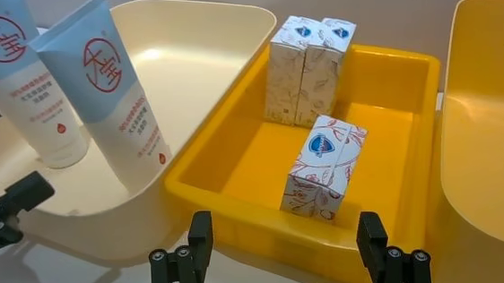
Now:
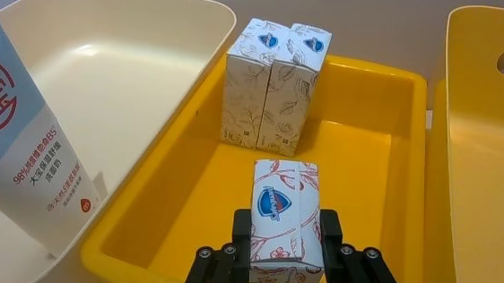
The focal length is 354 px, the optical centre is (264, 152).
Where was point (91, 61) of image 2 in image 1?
[155, 62]
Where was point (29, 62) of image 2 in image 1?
hidden
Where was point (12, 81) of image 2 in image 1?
[119, 58]
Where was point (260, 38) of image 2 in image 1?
[296, 29]
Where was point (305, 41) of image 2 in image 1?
[333, 30]
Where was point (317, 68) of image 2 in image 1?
[344, 50]
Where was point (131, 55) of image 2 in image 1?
[187, 56]
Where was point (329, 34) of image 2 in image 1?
[354, 25]
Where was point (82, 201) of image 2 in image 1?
[160, 155]
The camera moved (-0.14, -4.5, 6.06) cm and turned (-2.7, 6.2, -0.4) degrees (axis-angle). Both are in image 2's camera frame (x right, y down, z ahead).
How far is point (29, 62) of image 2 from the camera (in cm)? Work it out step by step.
Match in image 1: hidden, so can't triangulate
Depth by eye ≈ 40.6 cm
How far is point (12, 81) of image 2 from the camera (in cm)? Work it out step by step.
Match in image 1: (119, 58)
Lens distortion: small
Without the rotation = (119, 58) rotated by (2.7, -6.2, 0.4) degrees = (70, 33)
Parallax in x = 70 − 12 = 58 px
Pixels from centre = 70 − 264 = -194 px
Depth = (focal length × move right − pixels from centre × move ahead) / parallax = (354 × (-0.14) − (-194) × 6.06) / 58 = (-49.56 − (-1175.64)) / 58 = 1126.08 / 58 = 19.4 cm
